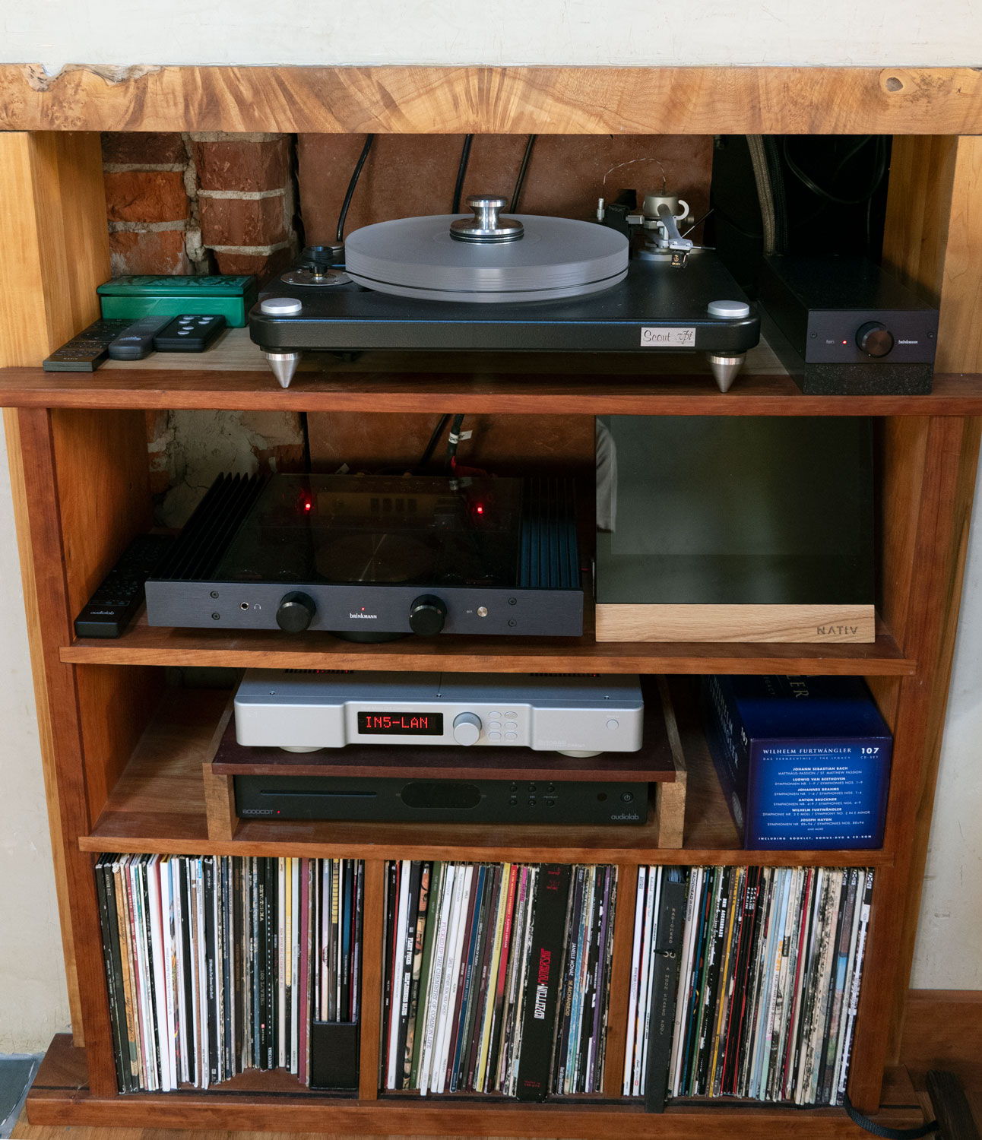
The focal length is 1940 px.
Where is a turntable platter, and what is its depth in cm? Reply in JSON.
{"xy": [491, 262], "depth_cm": 191.7}
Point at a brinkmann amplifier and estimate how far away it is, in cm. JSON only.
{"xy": [375, 556], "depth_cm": 207.3}
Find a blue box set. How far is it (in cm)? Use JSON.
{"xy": [801, 761], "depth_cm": 207.5}
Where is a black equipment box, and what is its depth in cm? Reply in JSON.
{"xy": [441, 799], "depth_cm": 213.3}
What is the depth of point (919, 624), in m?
2.008
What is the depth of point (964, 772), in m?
2.237
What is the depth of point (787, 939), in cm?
216.9
